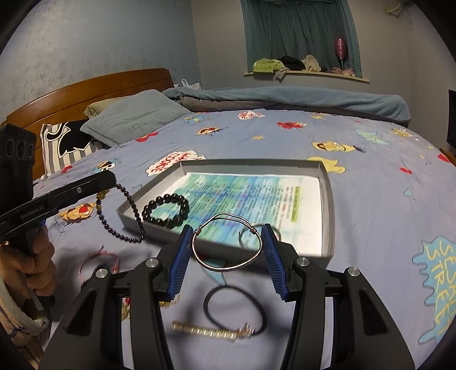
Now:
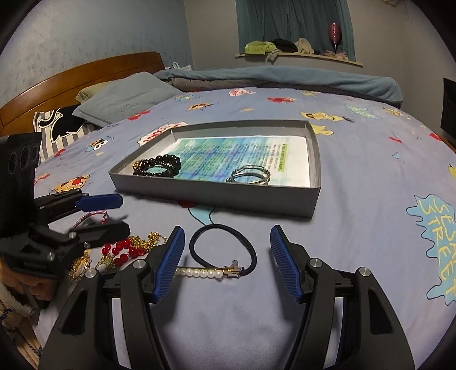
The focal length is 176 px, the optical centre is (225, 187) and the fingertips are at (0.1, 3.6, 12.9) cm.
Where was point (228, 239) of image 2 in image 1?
[241, 301]
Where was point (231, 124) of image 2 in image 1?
[243, 161]
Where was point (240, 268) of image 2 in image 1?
[252, 330]
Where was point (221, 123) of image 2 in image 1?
[232, 160]
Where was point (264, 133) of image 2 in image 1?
[277, 172]
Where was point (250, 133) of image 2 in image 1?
[262, 171]
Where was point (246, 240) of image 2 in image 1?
[258, 302]
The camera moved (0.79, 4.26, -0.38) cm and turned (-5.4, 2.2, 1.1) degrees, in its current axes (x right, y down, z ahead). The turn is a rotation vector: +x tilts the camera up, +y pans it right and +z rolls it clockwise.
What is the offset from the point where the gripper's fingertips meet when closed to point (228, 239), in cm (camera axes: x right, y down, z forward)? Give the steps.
Match in image 1: (241, 301)
Lens distortion: too large to triangulate
Depth by eye ≈ 14.6 cm
Right of the camera ≈ 0.3 cm
Down from the camera ≈ 4.5 cm
From the fingertips = (right, down, depth) - fingertips = (0.3, 4.5, 14.6) - (0.1, 3.6, 12.9) = (0.2, 0.9, 1.7) cm
Between the fingers? maybe
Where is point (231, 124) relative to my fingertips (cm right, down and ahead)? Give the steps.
Match in image 1: (243, 161)
Lens distortion: too large to triangulate
Depth by eye ≈ 32.0 cm
Right of the camera ≈ 1.2 cm
Down from the camera ≈ -12.0 cm
From the fingertips = (right, down, depth) - fingertips = (1.2, -12.0, 32.0) - (0.1, 3.6, 12.9) = (1.1, -15.6, 19.1) cm
Between the fingers? no
